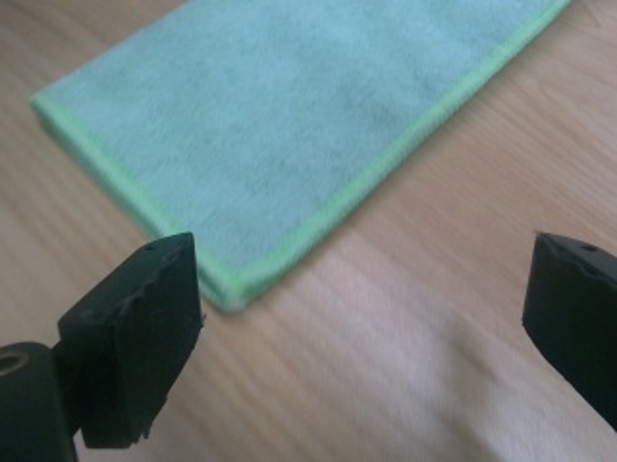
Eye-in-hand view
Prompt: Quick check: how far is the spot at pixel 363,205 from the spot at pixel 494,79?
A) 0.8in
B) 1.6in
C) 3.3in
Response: C) 3.3in

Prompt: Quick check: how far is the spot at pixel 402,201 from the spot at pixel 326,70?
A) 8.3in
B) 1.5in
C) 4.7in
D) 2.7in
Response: D) 2.7in

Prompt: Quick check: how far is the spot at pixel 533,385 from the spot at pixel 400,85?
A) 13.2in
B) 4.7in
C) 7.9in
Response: B) 4.7in

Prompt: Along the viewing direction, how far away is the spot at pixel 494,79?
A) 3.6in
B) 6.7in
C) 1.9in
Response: B) 6.7in

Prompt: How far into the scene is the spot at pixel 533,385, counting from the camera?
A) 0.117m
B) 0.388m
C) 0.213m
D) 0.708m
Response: A) 0.117m

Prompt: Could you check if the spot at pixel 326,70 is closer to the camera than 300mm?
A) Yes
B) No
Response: A) Yes

